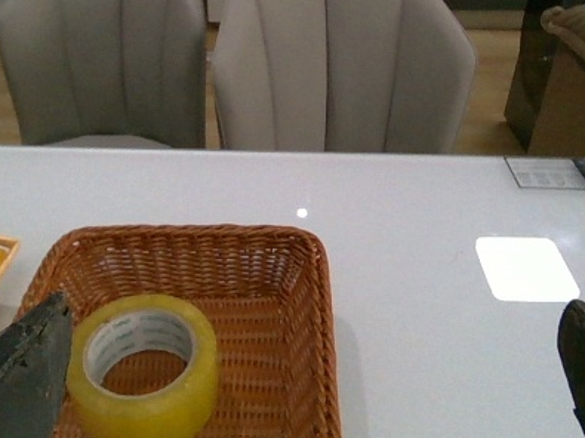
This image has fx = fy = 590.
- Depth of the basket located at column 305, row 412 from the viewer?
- 0.434 metres
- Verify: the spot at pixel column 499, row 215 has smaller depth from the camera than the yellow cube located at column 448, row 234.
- I'd need a view that shows the yellow cube, and this one doesn't.
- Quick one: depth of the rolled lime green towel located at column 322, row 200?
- I don't see a rolled lime green towel.
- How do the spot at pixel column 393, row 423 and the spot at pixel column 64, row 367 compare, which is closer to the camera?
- the spot at pixel column 64, row 367
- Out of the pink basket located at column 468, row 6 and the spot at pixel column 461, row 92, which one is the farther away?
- I'd need a view that shows the pink basket, and this one doesn't.
